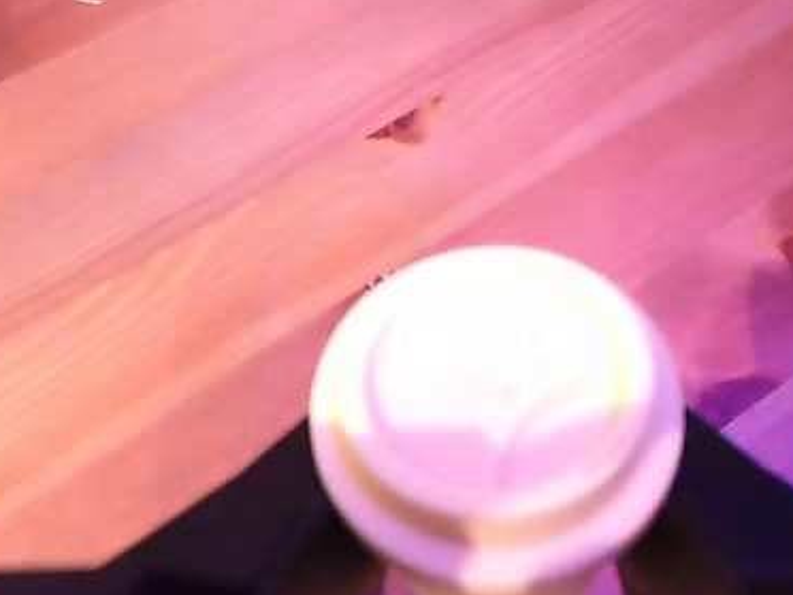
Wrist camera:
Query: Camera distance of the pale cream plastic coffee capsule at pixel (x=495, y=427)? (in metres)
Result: Maybe 0.082 m.
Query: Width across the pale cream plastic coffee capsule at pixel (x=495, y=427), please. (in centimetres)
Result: About 3.2 cm across.
